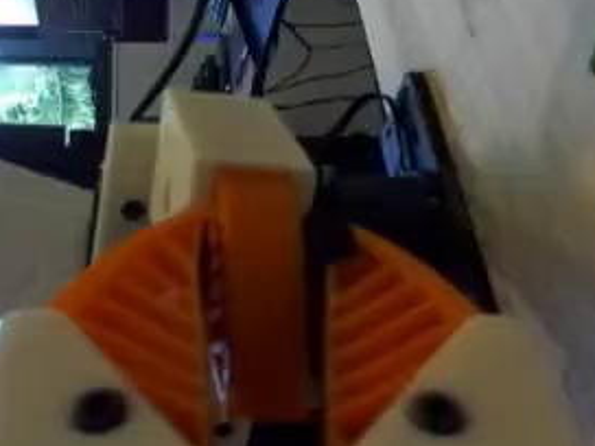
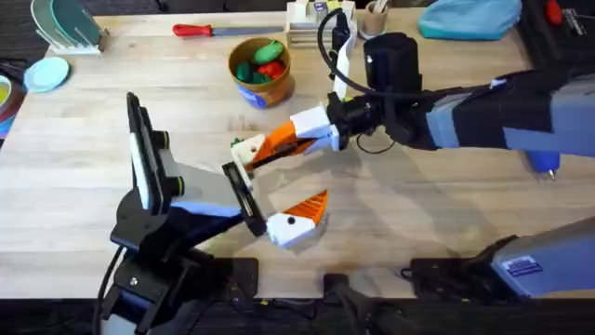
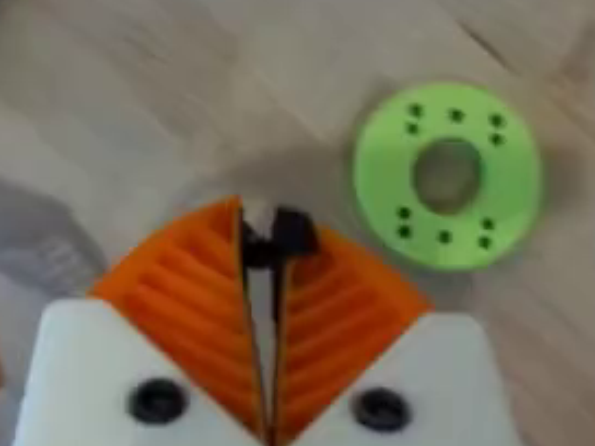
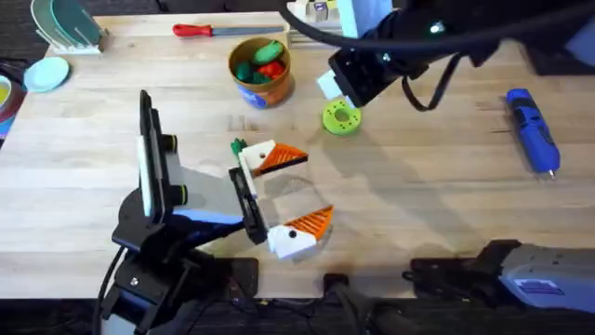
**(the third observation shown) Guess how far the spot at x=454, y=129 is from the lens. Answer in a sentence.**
The camera depth at the spot at x=454, y=129 is 15.0 inches.

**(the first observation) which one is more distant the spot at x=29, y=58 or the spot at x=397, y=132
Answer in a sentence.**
Between the spot at x=29, y=58 and the spot at x=397, y=132, the object deeper in the scene is the spot at x=29, y=58.

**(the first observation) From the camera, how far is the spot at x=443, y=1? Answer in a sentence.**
The depth of the spot at x=443, y=1 is 18.4 inches.

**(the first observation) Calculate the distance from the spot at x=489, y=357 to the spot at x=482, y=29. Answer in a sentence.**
The distance of the spot at x=489, y=357 from the spot at x=482, y=29 is about 11.7 inches.

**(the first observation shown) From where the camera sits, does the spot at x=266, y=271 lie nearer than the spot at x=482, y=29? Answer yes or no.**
Yes.

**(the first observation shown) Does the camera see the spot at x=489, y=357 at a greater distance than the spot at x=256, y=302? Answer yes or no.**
No.

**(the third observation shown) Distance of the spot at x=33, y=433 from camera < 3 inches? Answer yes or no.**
No.

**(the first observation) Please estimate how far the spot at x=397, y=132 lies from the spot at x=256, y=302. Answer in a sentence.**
Measured in 3D, the distance from the spot at x=397, y=132 to the spot at x=256, y=302 is 13.7 inches.

